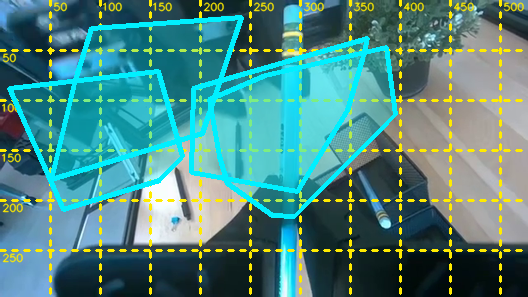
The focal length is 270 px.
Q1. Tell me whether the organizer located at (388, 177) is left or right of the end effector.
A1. right

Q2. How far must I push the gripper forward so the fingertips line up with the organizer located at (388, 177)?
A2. about 204 millimetres

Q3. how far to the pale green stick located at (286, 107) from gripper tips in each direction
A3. 2 millimetres left, 37 millimetres up, 7 millimetres back

